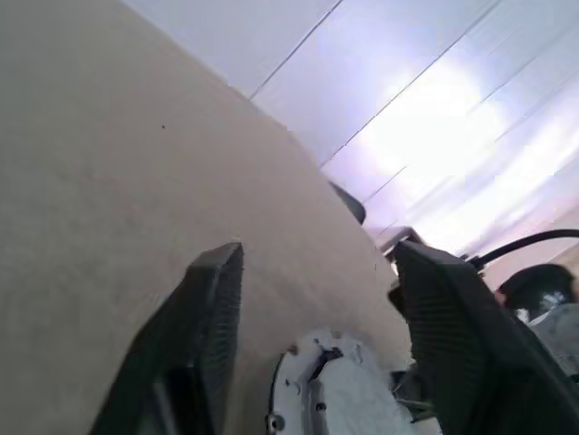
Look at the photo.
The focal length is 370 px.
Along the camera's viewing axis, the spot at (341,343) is 0.224 meters out.
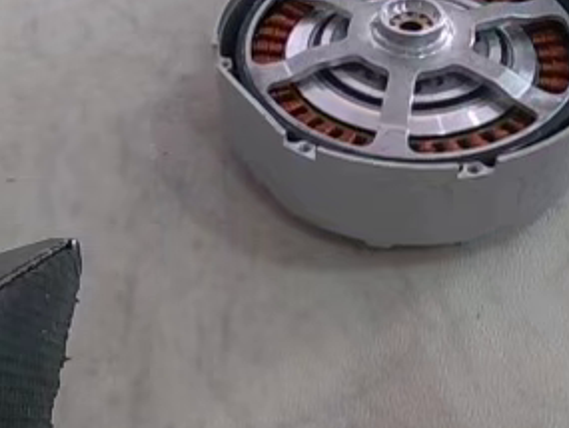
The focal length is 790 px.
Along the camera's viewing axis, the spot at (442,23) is 0.176 meters out.
